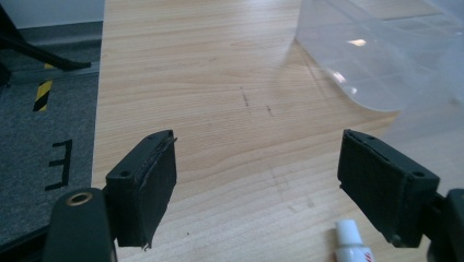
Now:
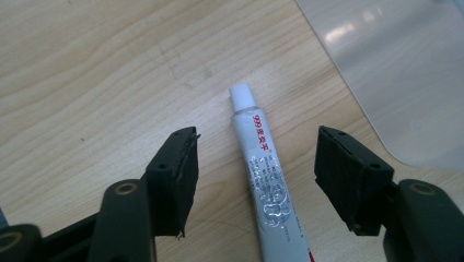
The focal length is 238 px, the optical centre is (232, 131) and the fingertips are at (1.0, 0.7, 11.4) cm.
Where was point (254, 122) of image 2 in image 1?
[365, 259]
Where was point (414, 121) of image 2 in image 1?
out of view
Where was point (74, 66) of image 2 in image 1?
[200, 168]
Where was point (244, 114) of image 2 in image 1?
[353, 248]
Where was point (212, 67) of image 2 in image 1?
[315, 199]
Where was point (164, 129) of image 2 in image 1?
[266, 243]
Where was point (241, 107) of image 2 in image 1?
[349, 241]
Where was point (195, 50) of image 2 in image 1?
[301, 182]
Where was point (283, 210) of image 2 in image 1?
out of view
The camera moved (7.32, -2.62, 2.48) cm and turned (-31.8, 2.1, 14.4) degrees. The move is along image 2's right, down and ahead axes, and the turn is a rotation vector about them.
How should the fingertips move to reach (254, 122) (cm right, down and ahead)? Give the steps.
Same point in image 1: (365, 259)
Lens distortion: small
With the camera's turn undone = (365, 259) rotated by (31.8, -2.1, -14.4) degrees = (352, 85)
Shift in x = 352 - 254 = 98 px
Pixels from centre = 352 - 232 = 120 px
Depth = (focal length * move right - pixels from centre * move ahead) / shift = (238 * 7.32 - 120 * 2.48) / 98 = (1742.16 - 297.6) / 98 = 1444.56 / 98 = 14.7 cm
Right of the camera = (x - centre x) * depth / focal length = (254 - 232) * 14.7 / 238 = 1.4 cm
Down from the camera = (y - centre y) * depth / focal length = (122 - 131) * 14.7 / 238 = -0.6 cm
Offset = (right, down, depth) - fingertips = (1.4, -0.6, 14.7) - (1.0, 0.7, 11.4) = (0.4, -1.3, 3.3) cm
Would the fingertips close on that exact spot? no
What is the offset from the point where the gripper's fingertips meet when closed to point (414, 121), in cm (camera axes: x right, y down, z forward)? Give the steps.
Same point in image 1: out of view, so can't triangulate
Depth by eye ≈ 16.2 cm
Right of the camera = (x - centre x) * depth / focal length = (414 - 232) * 16.2 / 238 = 12.4 cm
Down from the camera = (y - centre y) * depth / focal length = (121 - 131) * 16.2 / 238 = -0.7 cm
Offset = (right, down, depth) - fingertips = (12.4, -0.7, 16.2) - (1.0, 0.7, 11.4) = (11.4, -1.4, 4.8) cm
Would the fingertips close on that exact spot? no
